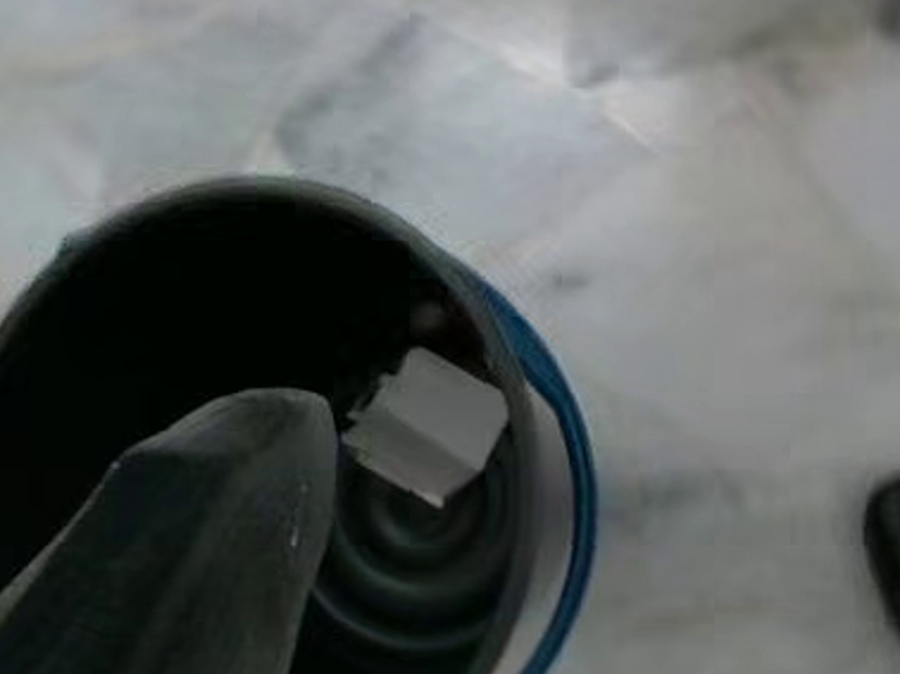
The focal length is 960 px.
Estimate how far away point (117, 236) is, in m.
0.46
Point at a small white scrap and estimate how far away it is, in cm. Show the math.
Pixel: (429, 425)
Opposite edges: (395, 485), (458, 370)
Size in the image = √((458 − 395)² + (485 − 370)²) = 131 px
Physical size ≈ 9.4 cm
Distance from the camera = focal length × physical size / size in the image = 960 × 9.4 / 131 = 68.9 cm
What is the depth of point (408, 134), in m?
0.77
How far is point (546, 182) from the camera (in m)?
0.74
